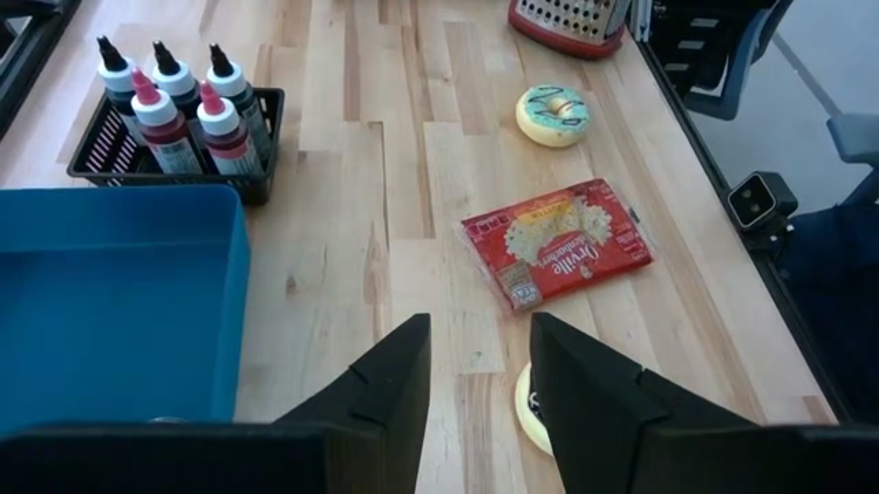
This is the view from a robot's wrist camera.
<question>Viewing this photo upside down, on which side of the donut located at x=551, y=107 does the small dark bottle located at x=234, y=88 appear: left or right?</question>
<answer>right</answer>
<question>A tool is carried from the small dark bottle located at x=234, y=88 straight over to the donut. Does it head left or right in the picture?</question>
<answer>right</answer>
